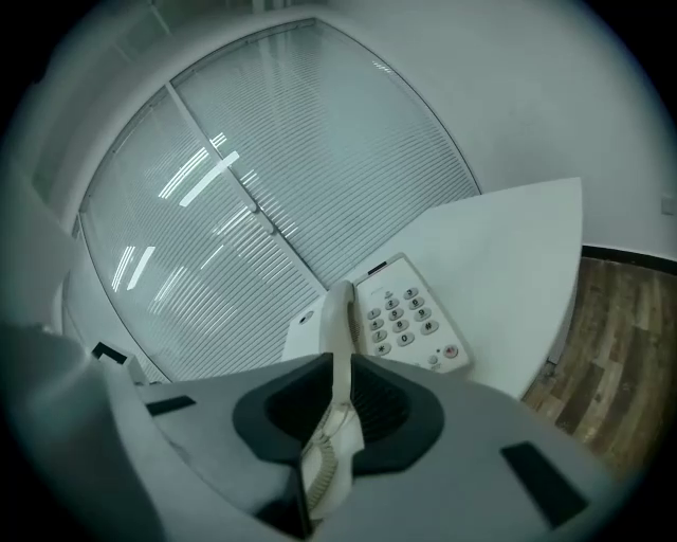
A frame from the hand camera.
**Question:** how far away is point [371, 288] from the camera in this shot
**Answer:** 262 millimeters

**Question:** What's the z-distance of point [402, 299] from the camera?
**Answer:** 207 millimeters

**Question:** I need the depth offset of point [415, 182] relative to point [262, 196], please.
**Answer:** 98 millimeters

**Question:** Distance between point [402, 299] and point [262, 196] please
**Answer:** 629 millimeters

